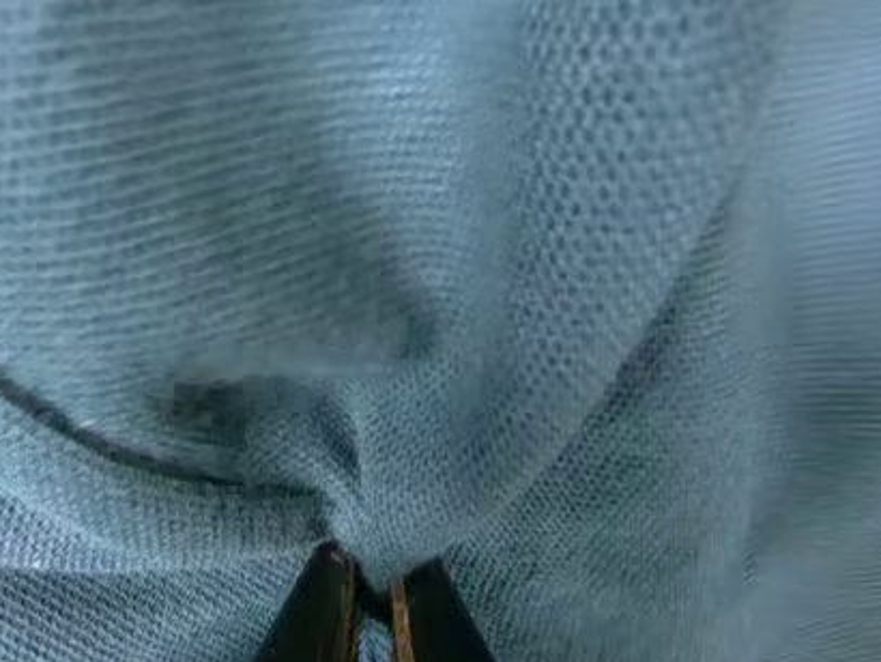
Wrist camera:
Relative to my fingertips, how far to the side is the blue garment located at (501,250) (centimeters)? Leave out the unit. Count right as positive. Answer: 1.4
